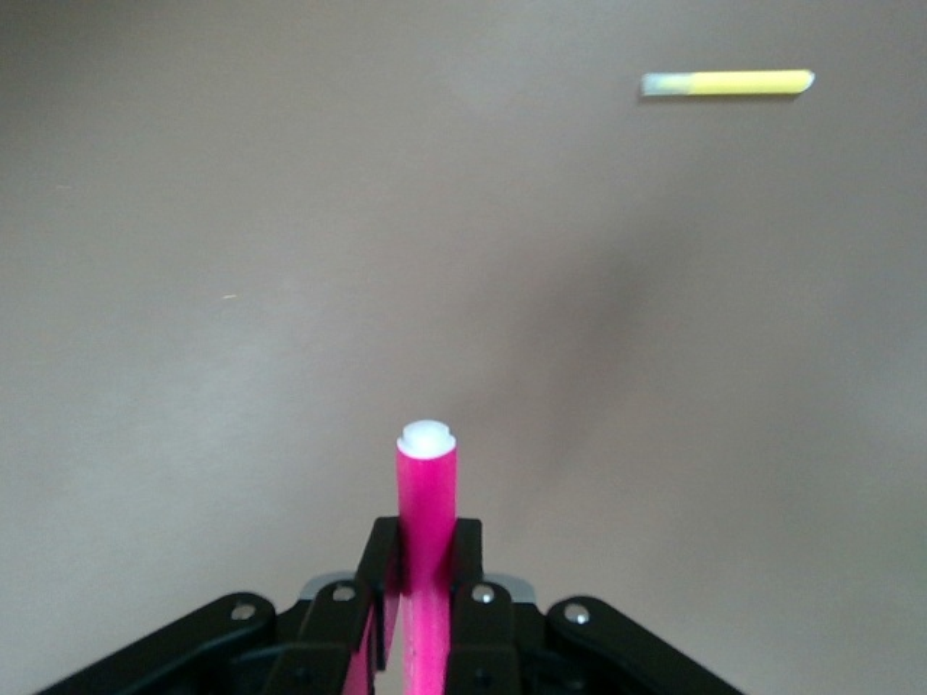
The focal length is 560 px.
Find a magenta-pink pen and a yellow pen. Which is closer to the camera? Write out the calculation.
Magenta-pink pen: pixel (425, 498), depth ≈ 14.2 cm
Yellow pen: pixel (727, 81), depth ≈ 42.1 cm
Depths: 14.2 < 42.1
Closer: magenta-pink pen
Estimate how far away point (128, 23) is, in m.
0.382
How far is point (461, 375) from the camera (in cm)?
42.6
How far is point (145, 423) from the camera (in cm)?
40.4
